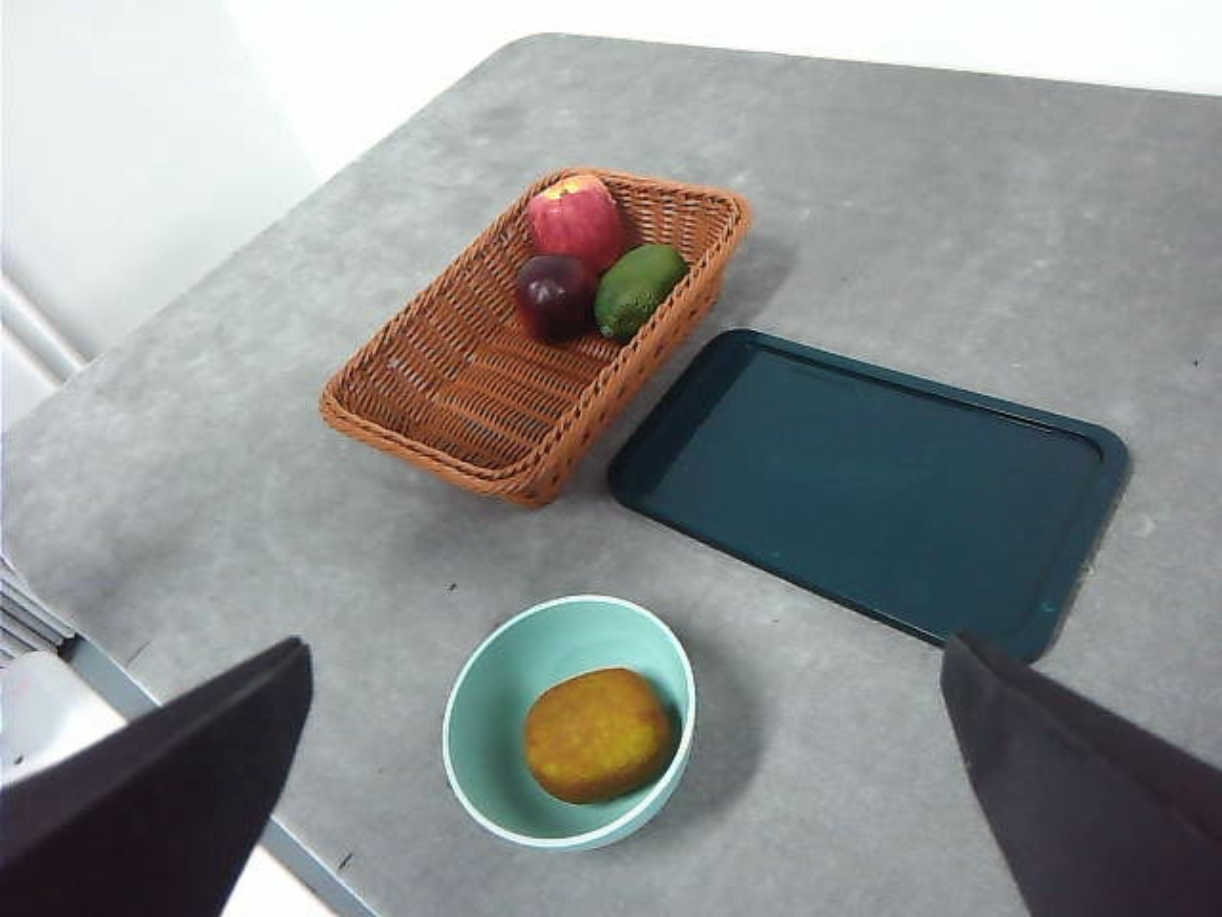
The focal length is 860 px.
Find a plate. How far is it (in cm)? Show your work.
Position in the image: (871, 488)
Opposite edges: (670, 387), (1086, 565)
Apparent size = sqrt((1086 - 670)^2 + (565 - 387)^2) = 452 px
Actual size ≈ 26.7 cm
Depth = focal length * actual size / apparent size = 860 * 26.7 / 452 = 50.8 cm
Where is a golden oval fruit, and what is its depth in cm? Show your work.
Position in the image: (598, 736)
Opposite edges: (528, 762), (666, 711)
Apparent size = sqrt((666 - 528)^2 + (762 - 711)^2) = 147 px
Actual size ≈ 6.8 cm
Depth = focal length * actual size / apparent size = 860 * 6.8 / 147 = 39.8 cm
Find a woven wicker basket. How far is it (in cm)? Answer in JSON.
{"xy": [526, 344], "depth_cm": 63.4}
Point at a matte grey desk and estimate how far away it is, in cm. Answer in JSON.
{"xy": [1068, 211], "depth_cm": 61.0}
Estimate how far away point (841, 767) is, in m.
0.404
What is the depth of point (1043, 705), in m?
0.098
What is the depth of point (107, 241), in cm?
128.2
